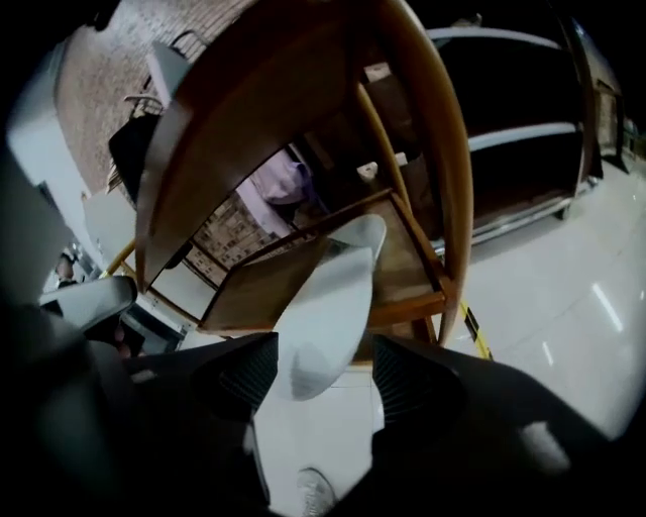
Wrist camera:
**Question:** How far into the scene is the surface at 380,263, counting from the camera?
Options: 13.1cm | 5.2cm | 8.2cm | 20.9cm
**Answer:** 20.9cm

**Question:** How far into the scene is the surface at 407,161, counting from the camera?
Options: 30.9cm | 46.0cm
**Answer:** 30.9cm

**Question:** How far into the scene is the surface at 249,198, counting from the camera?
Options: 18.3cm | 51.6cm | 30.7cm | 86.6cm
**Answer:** 51.6cm

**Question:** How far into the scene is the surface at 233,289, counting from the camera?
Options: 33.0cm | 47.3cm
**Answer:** 47.3cm

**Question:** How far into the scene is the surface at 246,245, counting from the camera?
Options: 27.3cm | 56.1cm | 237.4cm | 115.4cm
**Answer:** 115.4cm

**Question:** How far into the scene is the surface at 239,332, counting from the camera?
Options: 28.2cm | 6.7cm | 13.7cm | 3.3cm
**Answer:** 28.2cm

